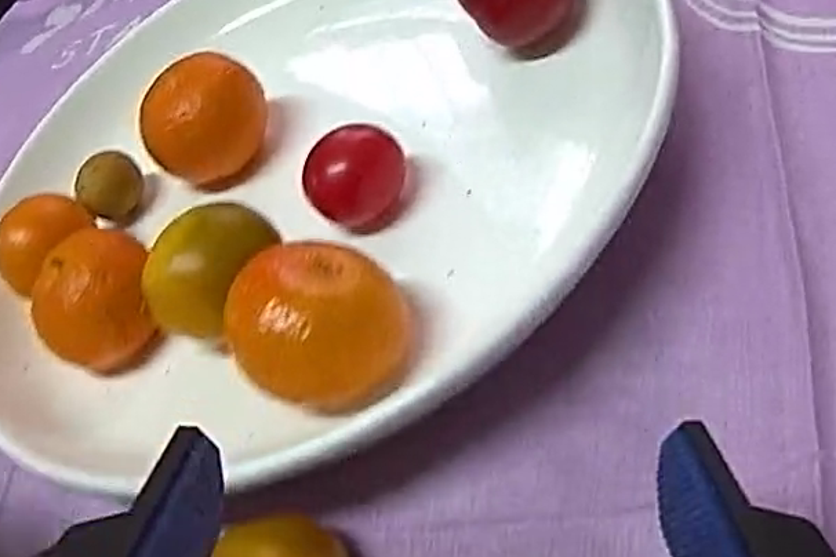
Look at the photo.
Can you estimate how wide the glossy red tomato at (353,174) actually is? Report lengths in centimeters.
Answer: 3 centimeters
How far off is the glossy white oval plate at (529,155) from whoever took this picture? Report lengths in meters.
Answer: 0.24 meters
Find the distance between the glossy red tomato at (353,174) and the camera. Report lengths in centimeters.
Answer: 24 centimeters
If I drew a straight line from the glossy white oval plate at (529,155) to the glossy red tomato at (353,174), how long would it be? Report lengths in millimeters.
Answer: 51 millimeters
